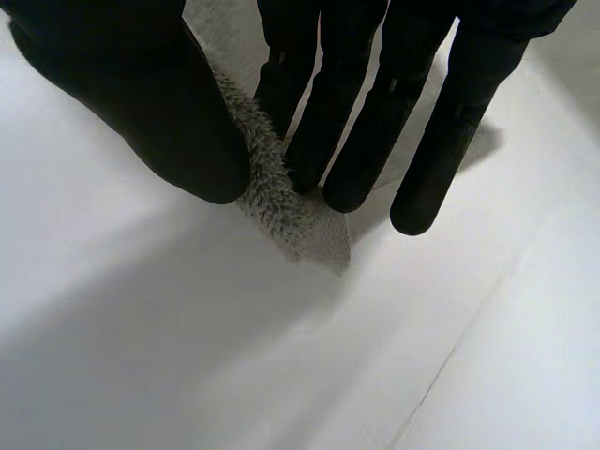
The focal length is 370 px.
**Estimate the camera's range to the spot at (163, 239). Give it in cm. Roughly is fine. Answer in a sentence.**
The z-distance from the camera to the spot at (163, 239) is 18 centimeters.

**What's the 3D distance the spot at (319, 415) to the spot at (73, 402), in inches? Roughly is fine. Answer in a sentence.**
The spot at (319, 415) and the spot at (73, 402) are 4 inches apart.

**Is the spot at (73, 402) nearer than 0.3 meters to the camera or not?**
yes

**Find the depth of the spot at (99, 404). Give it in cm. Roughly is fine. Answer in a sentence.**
Relative to the camera, the spot at (99, 404) sits at a depth of 15 centimeters.

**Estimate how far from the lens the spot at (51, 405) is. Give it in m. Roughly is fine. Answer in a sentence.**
Along the camera's viewing axis, the spot at (51, 405) is 0.14 meters out.

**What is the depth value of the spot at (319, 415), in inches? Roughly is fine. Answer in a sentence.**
The depth of the spot at (319, 415) is 7 inches.

